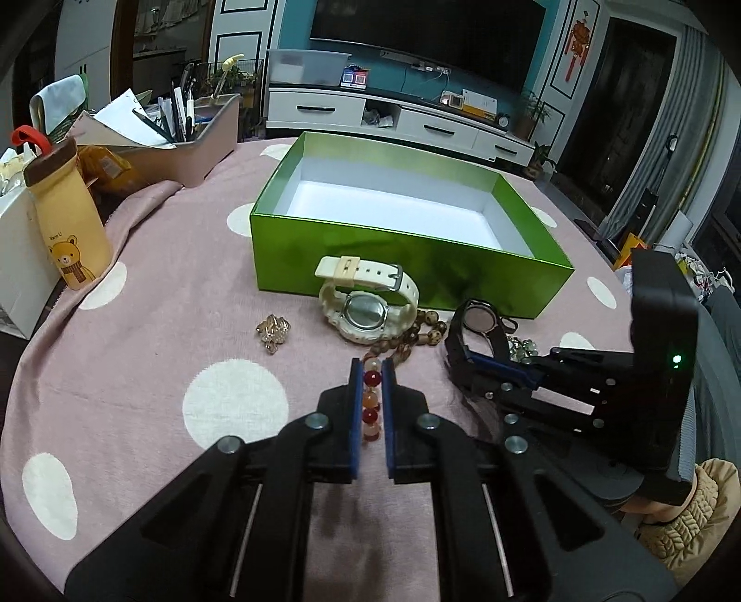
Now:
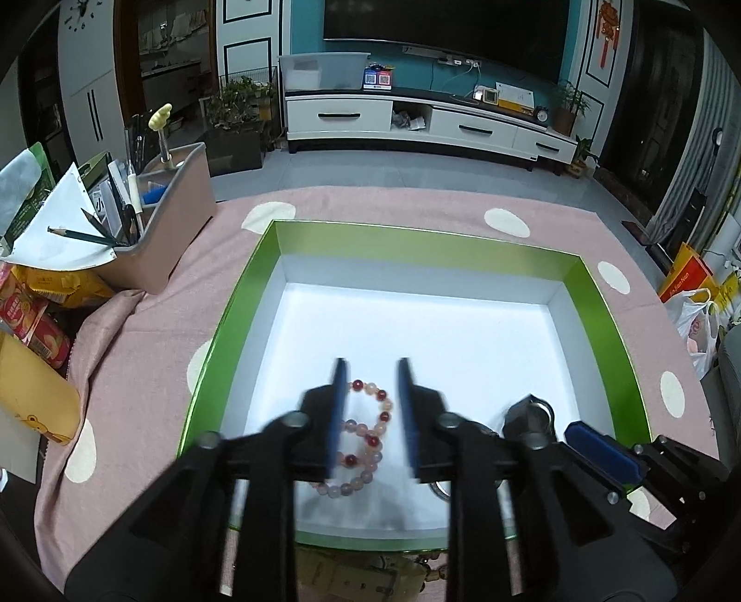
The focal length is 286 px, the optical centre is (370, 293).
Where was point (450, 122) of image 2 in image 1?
[416, 121]
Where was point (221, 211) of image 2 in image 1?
[240, 148]
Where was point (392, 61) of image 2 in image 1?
[369, 63]
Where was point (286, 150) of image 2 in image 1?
[263, 137]
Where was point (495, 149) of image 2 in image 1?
[455, 149]
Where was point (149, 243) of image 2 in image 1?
[202, 144]
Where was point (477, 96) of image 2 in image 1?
[444, 100]
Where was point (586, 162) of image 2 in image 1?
[543, 167]
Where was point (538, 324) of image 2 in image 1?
[476, 222]
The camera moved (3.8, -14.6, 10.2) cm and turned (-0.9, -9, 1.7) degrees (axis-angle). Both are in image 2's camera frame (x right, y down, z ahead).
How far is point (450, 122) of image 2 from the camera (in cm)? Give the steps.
Same point in image 1: (416, 121)
Lens distortion: too large to triangulate
Depth by eye ~ 144.6 cm
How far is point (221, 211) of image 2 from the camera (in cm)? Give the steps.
Same point in image 1: (240, 148)
Lens distortion: too large to triangulate
Depth by eye ~ 34.5 cm
